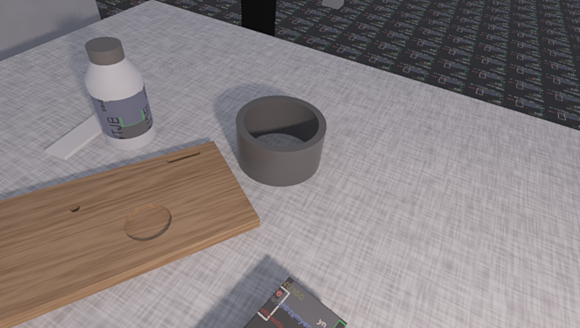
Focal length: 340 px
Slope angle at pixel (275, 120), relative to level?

Approximately 90 deg

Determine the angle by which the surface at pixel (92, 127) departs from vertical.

Approximately 90 deg

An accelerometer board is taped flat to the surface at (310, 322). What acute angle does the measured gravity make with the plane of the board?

Approximately 90 deg

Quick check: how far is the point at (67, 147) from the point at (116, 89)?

Approximately 0.096 metres

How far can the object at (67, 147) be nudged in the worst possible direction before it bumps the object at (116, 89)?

Approximately 0.005 metres

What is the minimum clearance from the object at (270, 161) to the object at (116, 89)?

Approximately 0.095 metres

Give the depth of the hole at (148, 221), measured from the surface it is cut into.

Approximately 0.005 metres

